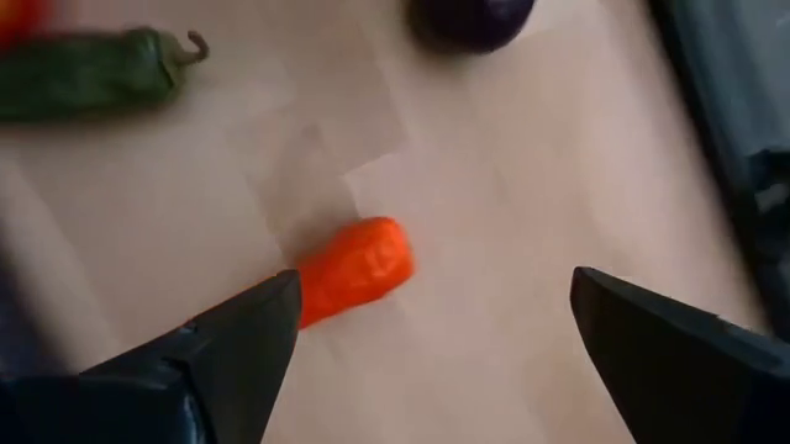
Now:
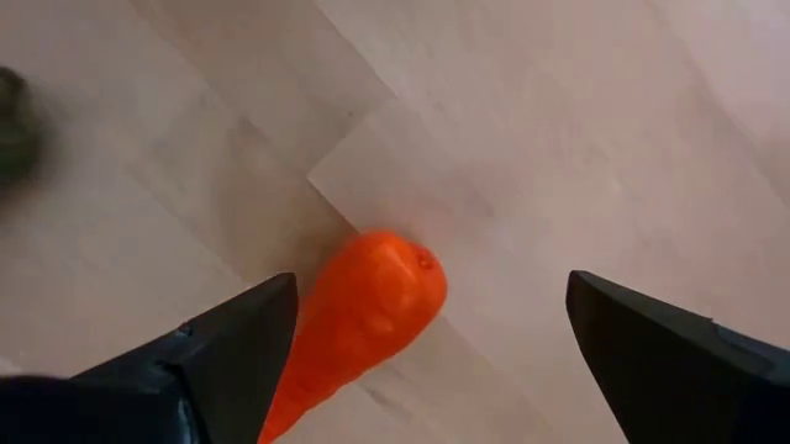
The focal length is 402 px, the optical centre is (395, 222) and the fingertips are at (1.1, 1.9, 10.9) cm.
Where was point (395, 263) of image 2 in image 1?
[392, 235]
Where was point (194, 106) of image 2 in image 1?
[284, 107]
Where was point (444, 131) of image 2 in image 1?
[434, 173]
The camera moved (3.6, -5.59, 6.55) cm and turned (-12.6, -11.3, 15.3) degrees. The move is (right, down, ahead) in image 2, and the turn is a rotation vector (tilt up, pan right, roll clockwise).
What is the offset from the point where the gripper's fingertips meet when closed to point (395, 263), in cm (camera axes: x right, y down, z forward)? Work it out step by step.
Match in image 1: (392, 235)
Lens distortion: small
Corrected for the turn = (392, 235) rotated by (12.6, 11.3, -15.3) degrees = (464, 135)
Shift in y = 135 - 263 = -128 px
Pixels from centre = 135 - 222 = -87 px
Depth = (focal length · move down - pixels from centre · move ahead) / shift = (402 · (-5.59) - (-87) · 6.55) / (-128) = (-2247.18 - (-569.85)) / (-128) = -1677.33 / (-128) = 13.1 cm
Right of the camera = (x - centre x) · depth / focal length = (395 - 395) · 13.1 / 402 = 0.0 cm
Down from the camera = (y - centre y) · depth / focal length = (263 - 222) · 13.1 / 402 = 1.3 cm
From the fingertips = (right, down, depth) - fingertips = (0.0, 1.3, 13.1) - (1.1, 1.9, 10.9) = (-1.1, -0.6, 2.2) cm
Is that point where the fingertips would close? no
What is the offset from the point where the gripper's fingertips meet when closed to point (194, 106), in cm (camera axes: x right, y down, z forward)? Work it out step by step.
Match in image 1: (284, 107)
Lens distortion: small
Corrected for the turn = (284, 107) rotated by (12.6, 11.3, -15.3) degrees = (321, 37)
Shift in x = 321 - 194 = 127 px
Pixels from centre = 321 - 395 = -74 px
Depth = (focal length · move right - pixels from centre · move ahead) / shift = (402 · 3.6 - (-74) · 6.55) / 127 = (1447.2 - (-484.7)) / 127 = 1931.9 / 127 = 15.2 cm
Right of the camera = (x - centre x) · depth / focal length = (194 - 395) · 15.2 / 402 = -7.6 cm
Down from the camera = (y - centre y) · depth / focal length = (106 - 222) · 15.2 / 402 = -4.4 cm
From the fingertips = (right, down, depth) - fingertips = (-7.6, -4.4, 15.2) - (1.1, 1.9, 10.9) = (-8.7, -6.3, 4.3) cm
Is that point where the fingertips would close? no
